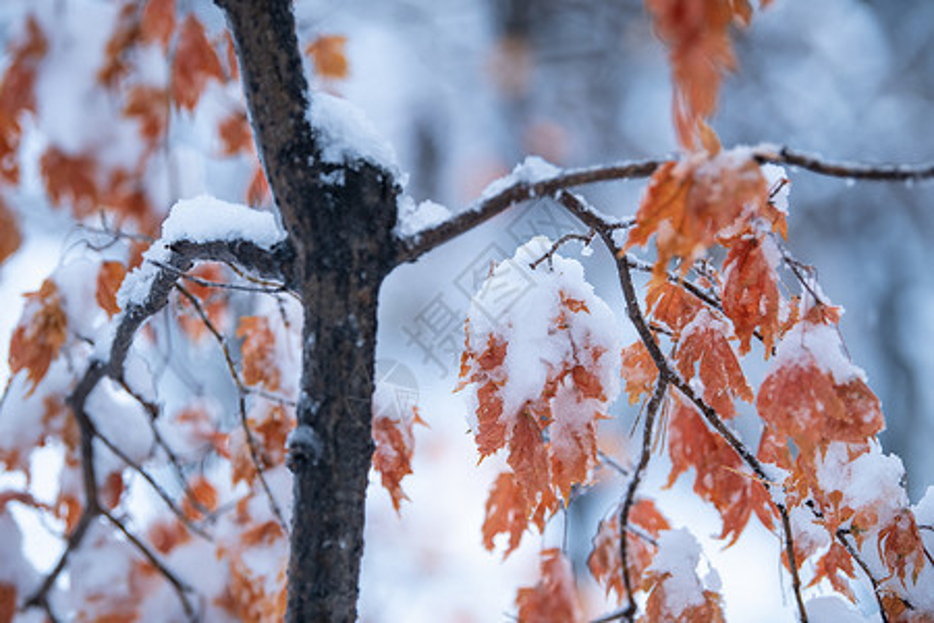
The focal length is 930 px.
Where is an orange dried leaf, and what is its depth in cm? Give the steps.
Location: (715, 472)
Edge pixels: (671, 408), (766, 526)
Apparent size = sqrt((766 - 671)^2 + (526 - 408)^2) = 151 px
Real size: about 9.1 cm
Distance = focal length * real size / apparent size = 930 * 9.1 / 151 = 56.0 cm
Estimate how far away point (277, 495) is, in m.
0.667
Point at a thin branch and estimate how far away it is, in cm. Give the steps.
Location: (515, 198)
Edge pixels: (399, 246), (665, 160)
Apparent size = sqrt((665 - 399)^2 + (246 - 160)^2) = 280 px
Real size: about 12.7 cm
Distance = focal length * real size / apparent size = 930 * 12.7 / 280 = 42.2 cm
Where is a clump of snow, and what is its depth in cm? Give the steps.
Location: (536, 322)
Edge pixels: (501, 262), (609, 399)
Apparent size = sqrt((609 - 501)^2 + (399 - 262)^2) = 174 px
Real size: about 9.0 cm
Distance = focal length * real size / apparent size = 930 * 9.0 / 174 = 48.1 cm
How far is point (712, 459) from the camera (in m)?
0.554
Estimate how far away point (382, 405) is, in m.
0.542
